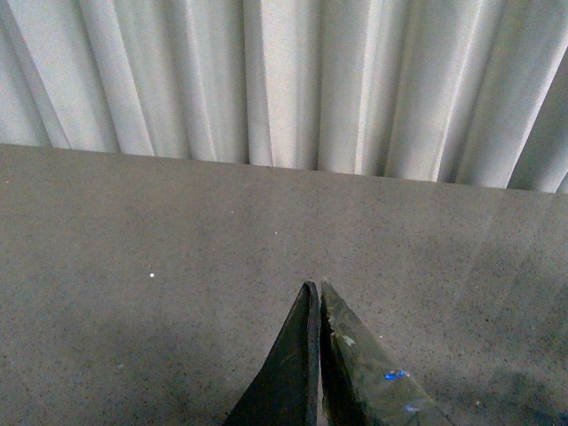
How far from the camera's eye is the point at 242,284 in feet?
1.390

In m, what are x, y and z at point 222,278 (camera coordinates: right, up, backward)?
(-0.075, -0.073, -0.433)

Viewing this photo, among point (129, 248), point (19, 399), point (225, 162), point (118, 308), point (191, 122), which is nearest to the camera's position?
point (19, 399)

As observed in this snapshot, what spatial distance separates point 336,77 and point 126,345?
1.563ft

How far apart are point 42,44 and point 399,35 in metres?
0.593

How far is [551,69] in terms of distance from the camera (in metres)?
0.490

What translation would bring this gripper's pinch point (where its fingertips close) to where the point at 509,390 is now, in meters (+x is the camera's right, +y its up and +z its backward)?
(0.191, -0.131, -0.208)

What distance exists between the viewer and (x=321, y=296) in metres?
0.095

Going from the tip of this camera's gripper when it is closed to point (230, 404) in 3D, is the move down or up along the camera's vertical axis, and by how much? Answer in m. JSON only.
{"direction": "down", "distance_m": 0.138}

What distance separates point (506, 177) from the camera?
606mm

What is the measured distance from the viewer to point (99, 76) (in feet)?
2.135

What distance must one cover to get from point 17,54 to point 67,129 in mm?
143

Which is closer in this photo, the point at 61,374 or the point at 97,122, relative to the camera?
the point at 61,374

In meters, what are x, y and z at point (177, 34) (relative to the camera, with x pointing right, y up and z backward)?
(-0.170, 0.296, -0.565)

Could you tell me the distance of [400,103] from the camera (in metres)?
0.585

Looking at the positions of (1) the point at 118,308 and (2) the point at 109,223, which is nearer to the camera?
(1) the point at 118,308

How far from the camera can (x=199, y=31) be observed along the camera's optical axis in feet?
1.826

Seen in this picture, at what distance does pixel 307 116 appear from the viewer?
0.629 m

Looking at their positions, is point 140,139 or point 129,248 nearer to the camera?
point 129,248

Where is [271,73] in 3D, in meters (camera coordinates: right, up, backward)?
(-0.020, 0.231, -0.563)

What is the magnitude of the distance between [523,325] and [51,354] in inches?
18.93

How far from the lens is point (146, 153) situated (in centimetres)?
72.6

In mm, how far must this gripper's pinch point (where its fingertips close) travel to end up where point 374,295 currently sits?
327

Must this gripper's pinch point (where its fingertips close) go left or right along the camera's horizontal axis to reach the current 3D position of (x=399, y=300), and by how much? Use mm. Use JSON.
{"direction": "right", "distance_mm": 123}

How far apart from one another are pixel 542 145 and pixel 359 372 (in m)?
0.679

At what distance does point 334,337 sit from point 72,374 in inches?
13.58

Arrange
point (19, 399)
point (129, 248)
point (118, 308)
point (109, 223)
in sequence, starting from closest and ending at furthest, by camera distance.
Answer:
point (19, 399)
point (118, 308)
point (129, 248)
point (109, 223)
